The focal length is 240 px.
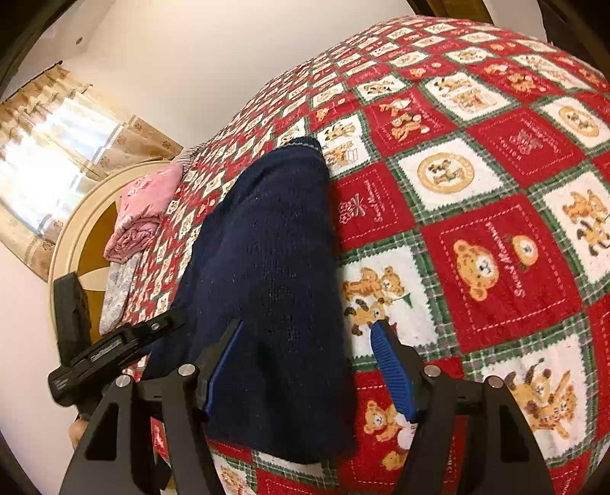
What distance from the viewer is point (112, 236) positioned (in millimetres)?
929

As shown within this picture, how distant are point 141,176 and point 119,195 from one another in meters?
0.255

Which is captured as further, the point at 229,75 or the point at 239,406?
the point at 229,75

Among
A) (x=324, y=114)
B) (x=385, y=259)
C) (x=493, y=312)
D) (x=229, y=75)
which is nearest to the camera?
(x=493, y=312)

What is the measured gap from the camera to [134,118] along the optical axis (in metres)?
1.299

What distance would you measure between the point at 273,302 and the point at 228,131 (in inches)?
44.94

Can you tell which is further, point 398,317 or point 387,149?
point 387,149

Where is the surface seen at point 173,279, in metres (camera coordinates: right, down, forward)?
(-0.303, 0.039, 0.470)

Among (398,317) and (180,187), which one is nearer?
(398,317)

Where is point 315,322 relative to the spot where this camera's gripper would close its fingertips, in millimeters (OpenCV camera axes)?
(4, 0, 8)

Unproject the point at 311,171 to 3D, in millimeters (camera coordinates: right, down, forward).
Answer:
(4, -84, 207)

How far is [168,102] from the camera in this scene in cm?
147.6

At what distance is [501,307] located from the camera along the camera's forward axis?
10.5cm

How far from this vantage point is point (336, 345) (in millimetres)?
138

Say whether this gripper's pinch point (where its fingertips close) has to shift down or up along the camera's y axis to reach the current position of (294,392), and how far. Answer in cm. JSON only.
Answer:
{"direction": "down", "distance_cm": 3.8}

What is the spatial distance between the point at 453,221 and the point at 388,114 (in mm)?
201

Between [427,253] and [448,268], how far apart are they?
0.84 inches

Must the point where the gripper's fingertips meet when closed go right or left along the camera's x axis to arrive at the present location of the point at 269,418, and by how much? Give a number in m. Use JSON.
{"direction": "left", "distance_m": 0.024}

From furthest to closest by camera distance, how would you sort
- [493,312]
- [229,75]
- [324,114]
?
[229,75] → [324,114] → [493,312]

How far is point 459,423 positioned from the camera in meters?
0.088

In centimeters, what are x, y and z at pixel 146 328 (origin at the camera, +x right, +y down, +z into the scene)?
(-13.3, 5.5, 15.5)

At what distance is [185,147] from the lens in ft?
5.980

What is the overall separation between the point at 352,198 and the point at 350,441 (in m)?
0.213

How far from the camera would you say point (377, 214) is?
201 millimetres

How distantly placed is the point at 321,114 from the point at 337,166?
182 mm

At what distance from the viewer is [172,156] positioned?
1.611m

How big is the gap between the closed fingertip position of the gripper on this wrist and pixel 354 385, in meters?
0.059
